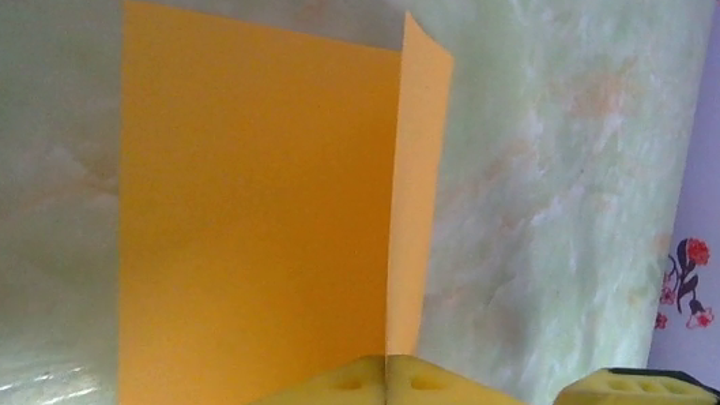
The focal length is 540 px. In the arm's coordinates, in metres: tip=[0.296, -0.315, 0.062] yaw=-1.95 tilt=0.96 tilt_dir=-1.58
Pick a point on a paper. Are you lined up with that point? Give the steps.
Paper: at (266, 248)
Going straight down, the gripper lands at: (228, 286)
Gap right in the picture: about 0.010 m
Gap up in the picture: about 0.007 m
Picture right, in the arm's axes = (cos(yaw), sin(yaw)) = (cos(-1.95), sin(-1.95)) = (-0.370, -0.929)
Picture up, in the arm's axes = (-sin(yaw), cos(yaw)) = (0.929, -0.370)
Move = gap right * picture right + gap up * picture up = 0.010 * (-0.370, -0.929) + 0.007 * (0.929, -0.370) = (0.003, -0.012) m
Target = tip + move = (0.296, -0.315) + (0.003, -0.012) = (0.299, -0.327) m
Length of the move = sqrt(0.003^2 + (-0.012)^2) = 0.012 m
Lined up (within 0.02 m)? 0.012 < 0.02, so yes
